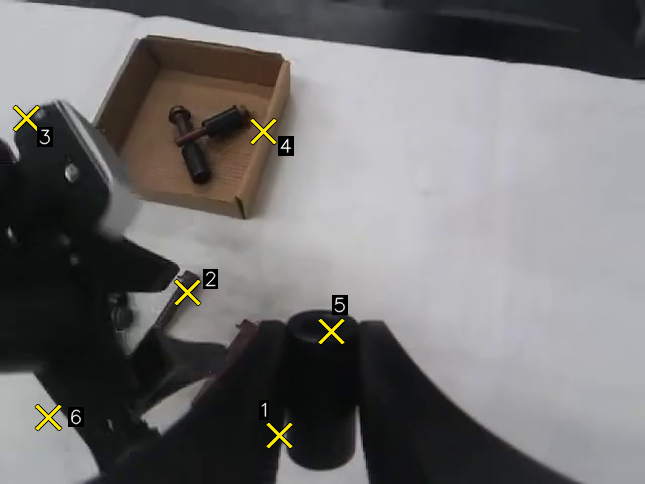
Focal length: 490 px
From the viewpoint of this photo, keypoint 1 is 10 cm away.
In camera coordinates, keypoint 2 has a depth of 42 cm.
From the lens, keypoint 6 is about 38 cm away.
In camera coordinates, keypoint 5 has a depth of 11 cm.
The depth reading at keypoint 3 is 21 cm.
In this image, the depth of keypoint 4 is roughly 43 cm.
